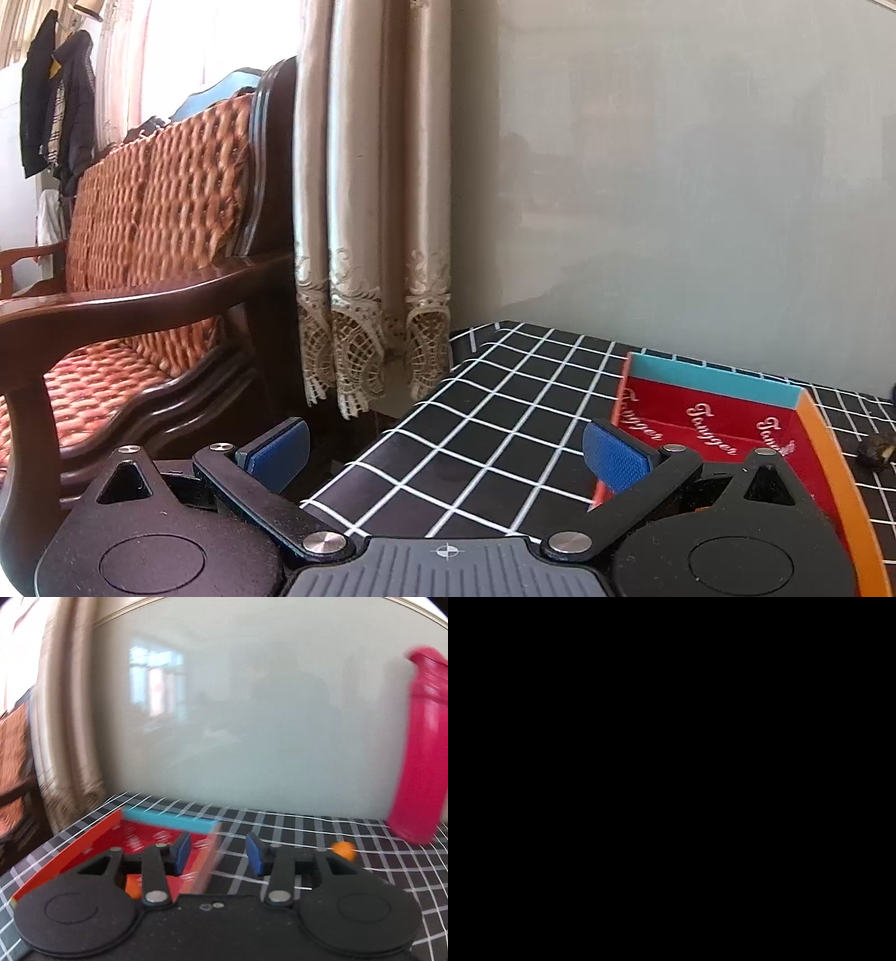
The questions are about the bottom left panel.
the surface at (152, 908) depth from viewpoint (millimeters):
51
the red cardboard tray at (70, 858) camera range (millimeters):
208
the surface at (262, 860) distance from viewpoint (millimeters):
91
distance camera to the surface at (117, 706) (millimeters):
500
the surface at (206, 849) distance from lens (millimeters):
231
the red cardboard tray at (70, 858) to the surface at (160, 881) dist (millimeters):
231
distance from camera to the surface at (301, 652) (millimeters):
333
